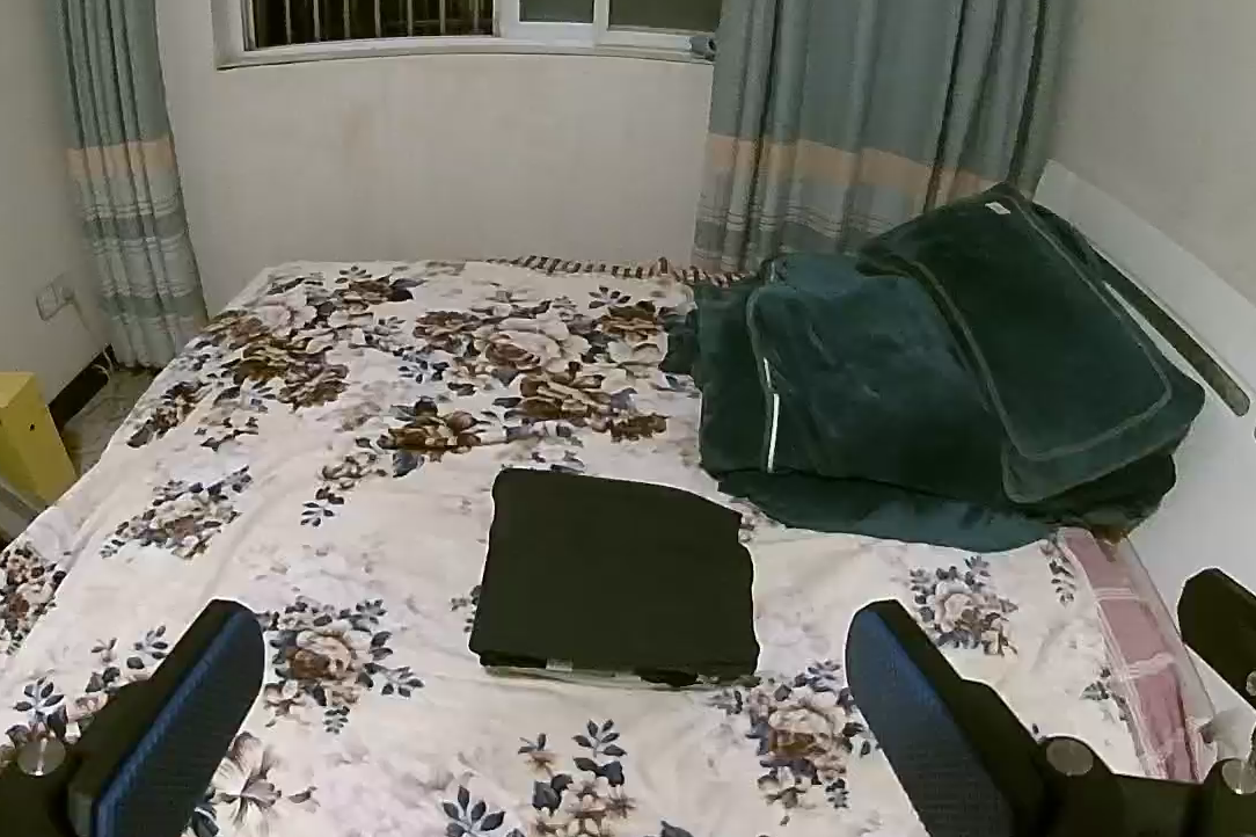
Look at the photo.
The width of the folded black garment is 31 cm.
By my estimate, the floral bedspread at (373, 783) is 63 cm from the camera.
